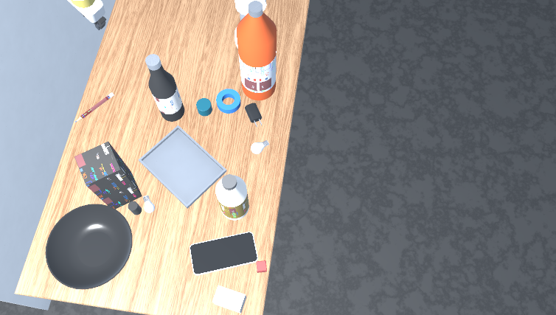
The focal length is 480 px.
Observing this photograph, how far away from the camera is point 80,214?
109.3 cm

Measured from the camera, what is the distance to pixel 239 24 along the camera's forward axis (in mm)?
1037

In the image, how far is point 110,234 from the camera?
3.619ft

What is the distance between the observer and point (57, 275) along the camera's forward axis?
1033 millimetres

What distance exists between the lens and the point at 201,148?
1179mm

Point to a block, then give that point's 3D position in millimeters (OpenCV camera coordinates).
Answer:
(229,299), at (-100, 294, 1006)

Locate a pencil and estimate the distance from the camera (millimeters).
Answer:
(95, 106), 1221 millimeters

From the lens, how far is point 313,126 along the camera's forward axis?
197.3 centimetres

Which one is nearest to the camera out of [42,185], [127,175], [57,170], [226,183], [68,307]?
[226,183]

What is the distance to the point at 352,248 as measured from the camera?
178.5 cm

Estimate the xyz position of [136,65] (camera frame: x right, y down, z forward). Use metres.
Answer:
(-0.377, -0.245, 1.280)

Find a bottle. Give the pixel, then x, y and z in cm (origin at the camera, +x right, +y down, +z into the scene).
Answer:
(257, 52), at (-4.4, -22.8, 104.7)

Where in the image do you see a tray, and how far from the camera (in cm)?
(182, 166), 117.0 cm

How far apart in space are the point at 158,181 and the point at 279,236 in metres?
0.74

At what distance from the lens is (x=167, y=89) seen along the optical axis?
3.564 feet

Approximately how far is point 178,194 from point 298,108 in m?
0.96

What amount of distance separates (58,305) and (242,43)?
4.015ft

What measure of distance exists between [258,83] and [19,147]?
2.413 feet

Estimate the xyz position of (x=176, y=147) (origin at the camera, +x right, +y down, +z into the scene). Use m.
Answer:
(-0.250, -0.024, 1.188)

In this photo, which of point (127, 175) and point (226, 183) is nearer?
point (226, 183)

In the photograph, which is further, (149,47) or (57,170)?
(149,47)
